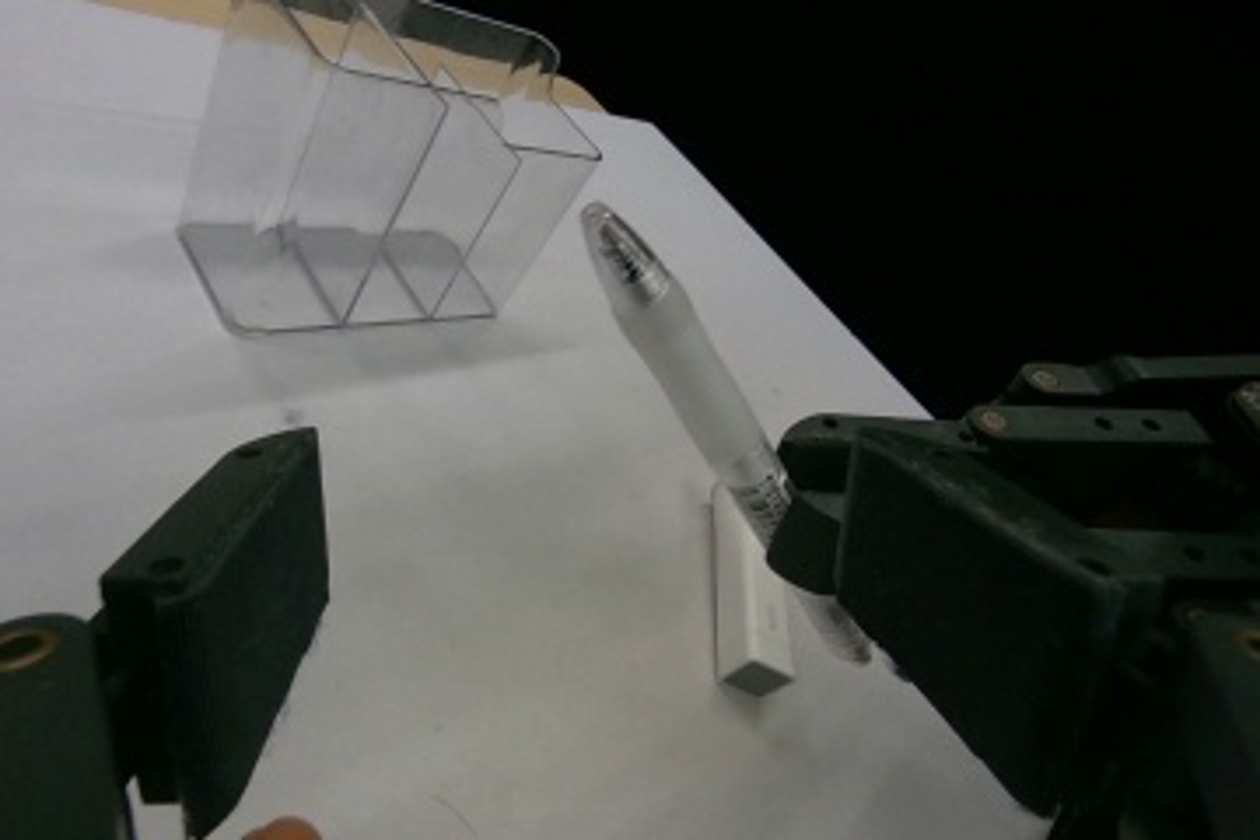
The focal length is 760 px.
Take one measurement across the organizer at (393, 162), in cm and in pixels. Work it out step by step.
Actual span ≈ 14.1 cm
Edges: (194, 166), (593, 166)
Span in the image = 593 - 194 = 399 px
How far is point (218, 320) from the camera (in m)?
0.261
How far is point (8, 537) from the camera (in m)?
0.181
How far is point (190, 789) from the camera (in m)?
0.069
